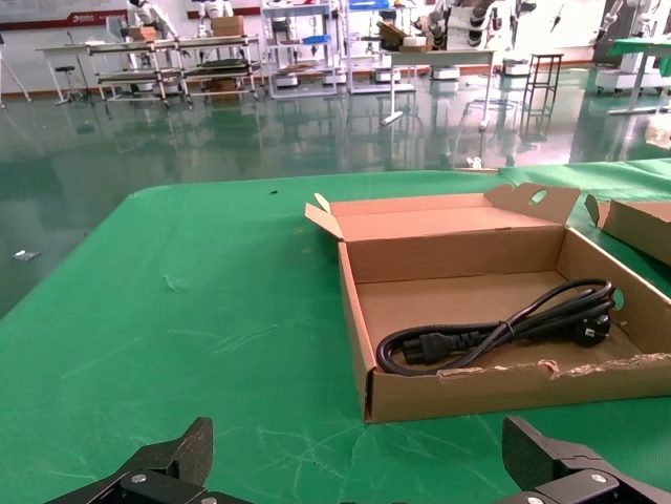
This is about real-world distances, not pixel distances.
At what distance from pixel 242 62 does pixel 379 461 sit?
16.172 feet

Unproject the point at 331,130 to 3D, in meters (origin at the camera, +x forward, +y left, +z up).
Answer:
(3.574, 0.007, 1.034)

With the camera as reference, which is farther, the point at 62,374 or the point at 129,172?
the point at 129,172

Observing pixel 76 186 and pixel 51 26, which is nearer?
pixel 76 186

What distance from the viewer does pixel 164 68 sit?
15.152 feet

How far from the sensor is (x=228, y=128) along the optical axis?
3.811 meters

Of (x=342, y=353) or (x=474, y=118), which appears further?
(x=474, y=118)

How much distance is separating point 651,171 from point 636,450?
62.5 centimetres

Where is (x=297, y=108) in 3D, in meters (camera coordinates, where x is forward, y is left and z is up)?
(4.332, 0.374, 1.487)

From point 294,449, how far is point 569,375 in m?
0.195

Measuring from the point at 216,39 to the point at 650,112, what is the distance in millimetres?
4246

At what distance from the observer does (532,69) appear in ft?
14.468

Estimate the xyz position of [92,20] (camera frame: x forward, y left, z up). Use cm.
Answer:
(459.8, 271.3, 259.2)

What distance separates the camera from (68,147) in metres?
3.558

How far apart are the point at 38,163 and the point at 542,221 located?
3864 millimetres

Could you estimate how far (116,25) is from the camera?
4.447m

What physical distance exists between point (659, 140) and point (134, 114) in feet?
15.838

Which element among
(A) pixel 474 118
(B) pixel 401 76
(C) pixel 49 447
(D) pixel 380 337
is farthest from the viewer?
(B) pixel 401 76

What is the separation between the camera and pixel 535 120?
11.757 feet

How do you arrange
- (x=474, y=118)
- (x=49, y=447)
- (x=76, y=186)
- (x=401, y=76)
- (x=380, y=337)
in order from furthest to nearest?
(x=401, y=76), (x=474, y=118), (x=76, y=186), (x=380, y=337), (x=49, y=447)

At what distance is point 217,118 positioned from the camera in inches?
164.23

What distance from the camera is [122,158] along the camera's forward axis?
3237mm

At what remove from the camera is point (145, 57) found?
4.597 meters
